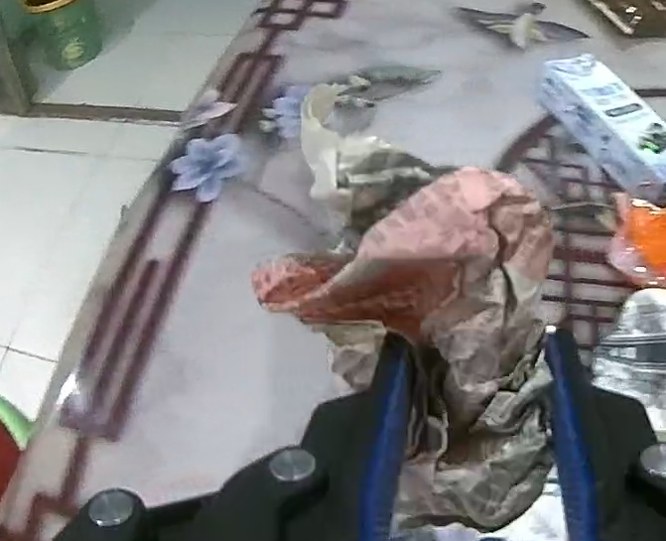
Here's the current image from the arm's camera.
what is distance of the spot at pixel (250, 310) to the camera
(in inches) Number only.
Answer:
14
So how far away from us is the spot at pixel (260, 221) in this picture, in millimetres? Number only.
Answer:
407
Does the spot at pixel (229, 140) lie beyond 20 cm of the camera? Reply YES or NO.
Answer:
YES
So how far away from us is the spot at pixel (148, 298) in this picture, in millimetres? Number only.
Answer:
375
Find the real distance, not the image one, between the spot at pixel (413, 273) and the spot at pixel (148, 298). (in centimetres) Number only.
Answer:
30
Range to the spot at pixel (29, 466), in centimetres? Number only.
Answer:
31
